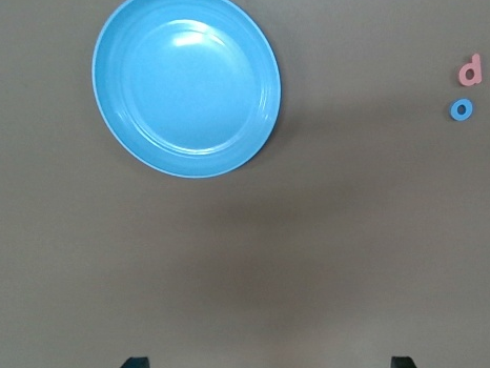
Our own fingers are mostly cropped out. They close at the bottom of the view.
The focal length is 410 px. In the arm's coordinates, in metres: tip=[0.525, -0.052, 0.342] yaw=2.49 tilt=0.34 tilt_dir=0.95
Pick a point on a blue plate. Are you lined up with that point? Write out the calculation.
Blue plate: pixel (186, 81)
Going straight down, the gripper lands at: (284, 141)
Error right in the image: about -0.104 m
Error up in the image: about 0.072 m
Image right, in the arm's axes = (cos(yaw), sin(yaw)) = (cos(2.49), sin(2.49)) = (-0.795, 0.606)
Image up, in the arm's axes = (-sin(yaw), cos(yaw)) = (-0.606, -0.795)
Move = error right * image right + error up * image up = -0.104 * (-0.795, 0.606) + 0.072 * (-0.606, -0.795) = (0.039, -0.120) m
Target = tip + move = (0.525, -0.052) + (0.039, -0.120) = (0.564, -0.172) m
Distance to move = sqrt(0.039^2 + (-0.120)^2) = 0.126 m
Lined up (within 0.02 m)? 0.126 >= 0.02, so no
